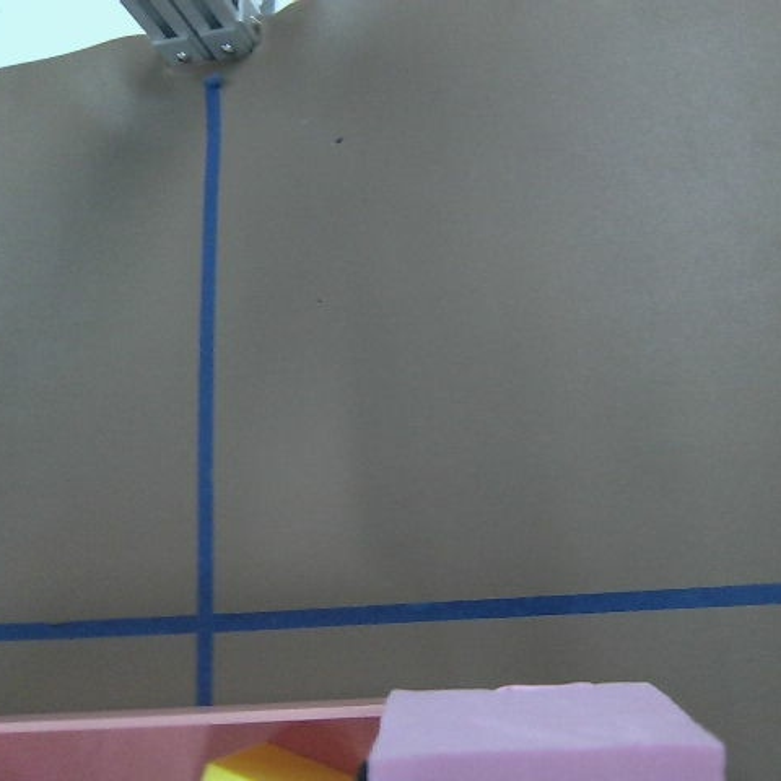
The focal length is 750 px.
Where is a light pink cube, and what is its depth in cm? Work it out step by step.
Position in the image: (576, 731)
Endpoints: (379, 732), (708, 732)
Size in the image = 708 − 379 = 329 px
Actual size ≈ 5.6 cm
Depth = focal length × actual size ÷ size in the image = 750 × 5.6 ÷ 329 = 12.8 cm
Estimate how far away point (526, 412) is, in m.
0.408
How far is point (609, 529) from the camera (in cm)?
38.6
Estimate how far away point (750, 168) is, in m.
0.421
